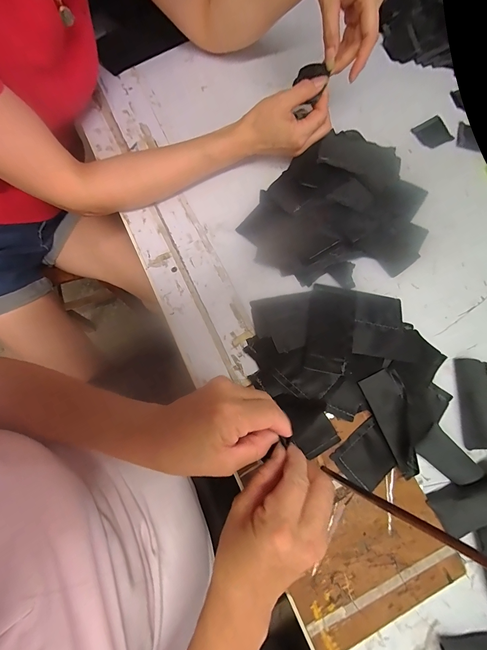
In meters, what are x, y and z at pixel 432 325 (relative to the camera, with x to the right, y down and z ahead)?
(0.250, 0.001, 0.399)

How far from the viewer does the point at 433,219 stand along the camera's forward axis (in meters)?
0.434

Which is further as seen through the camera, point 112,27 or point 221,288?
point 112,27

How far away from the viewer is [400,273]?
41.5 centimetres

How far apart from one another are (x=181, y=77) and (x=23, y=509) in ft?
2.022

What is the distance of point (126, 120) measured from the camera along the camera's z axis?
482mm

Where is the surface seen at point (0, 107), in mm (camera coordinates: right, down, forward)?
(-241, -216, 299)

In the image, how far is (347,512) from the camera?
33.0cm

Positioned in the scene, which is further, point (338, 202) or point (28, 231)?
point (28, 231)

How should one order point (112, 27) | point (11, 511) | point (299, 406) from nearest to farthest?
point (11, 511) → point (299, 406) → point (112, 27)

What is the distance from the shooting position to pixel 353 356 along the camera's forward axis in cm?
36.1

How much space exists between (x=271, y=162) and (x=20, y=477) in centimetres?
47.5

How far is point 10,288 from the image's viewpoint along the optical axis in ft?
1.877

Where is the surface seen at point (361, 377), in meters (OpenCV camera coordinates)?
(0.139, 0.062, 0.354)

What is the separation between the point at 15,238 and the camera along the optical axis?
579 mm

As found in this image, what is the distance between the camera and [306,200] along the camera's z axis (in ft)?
1.339

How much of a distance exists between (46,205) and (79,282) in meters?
0.699

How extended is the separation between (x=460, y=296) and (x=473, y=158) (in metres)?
0.238

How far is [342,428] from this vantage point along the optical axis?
0.351m

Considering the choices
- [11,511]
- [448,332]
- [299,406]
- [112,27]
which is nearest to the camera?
[11,511]

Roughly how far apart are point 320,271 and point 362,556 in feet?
1.084

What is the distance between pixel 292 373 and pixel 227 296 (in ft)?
0.438
